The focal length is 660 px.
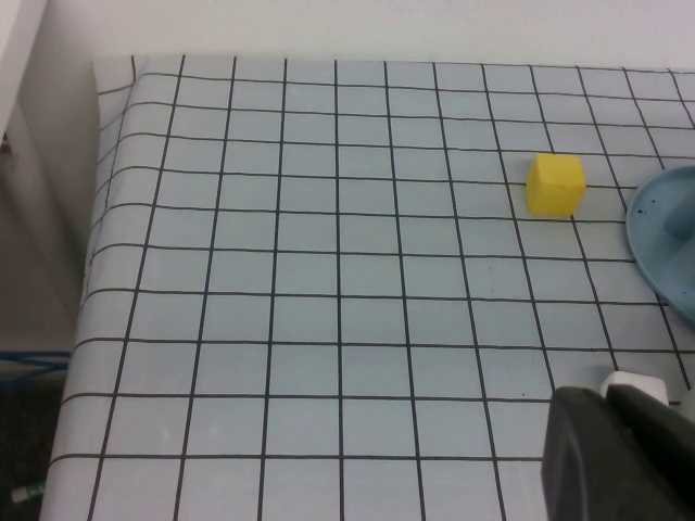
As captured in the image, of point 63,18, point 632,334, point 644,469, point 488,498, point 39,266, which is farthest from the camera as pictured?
point 39,266

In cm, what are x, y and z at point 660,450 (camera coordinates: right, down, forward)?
(4.2, 2.5, 9.1)

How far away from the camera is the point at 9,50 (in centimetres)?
53.3

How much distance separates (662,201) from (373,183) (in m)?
0.26

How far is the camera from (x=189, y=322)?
0.50 metres

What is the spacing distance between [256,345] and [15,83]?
0.970 ft

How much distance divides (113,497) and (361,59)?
1.643ft

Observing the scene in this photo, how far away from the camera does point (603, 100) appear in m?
0.70

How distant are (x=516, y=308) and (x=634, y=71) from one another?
1.228ft

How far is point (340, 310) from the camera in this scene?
51.4cm

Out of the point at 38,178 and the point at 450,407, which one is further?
the point at 38,178

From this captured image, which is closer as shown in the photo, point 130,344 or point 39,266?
point 130,344

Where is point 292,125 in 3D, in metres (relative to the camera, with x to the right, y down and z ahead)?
(-0.057, -0.139, 0.646)

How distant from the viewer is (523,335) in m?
0.51

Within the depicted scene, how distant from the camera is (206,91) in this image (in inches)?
26.33

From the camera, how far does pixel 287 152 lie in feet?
2.04

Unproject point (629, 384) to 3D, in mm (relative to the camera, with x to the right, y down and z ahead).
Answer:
(198, 83, 473)

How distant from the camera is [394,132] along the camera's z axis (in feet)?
2.13

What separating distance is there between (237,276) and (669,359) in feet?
1.11

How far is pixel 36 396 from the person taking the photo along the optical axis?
127.2cm

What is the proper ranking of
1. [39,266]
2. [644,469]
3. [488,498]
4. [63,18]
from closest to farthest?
1. [644,469]
2. [488,498]
3. [63,18]
4. [39,266]

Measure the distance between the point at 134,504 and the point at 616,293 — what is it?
394 mm

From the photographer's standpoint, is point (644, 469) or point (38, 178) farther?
point (38, 178)
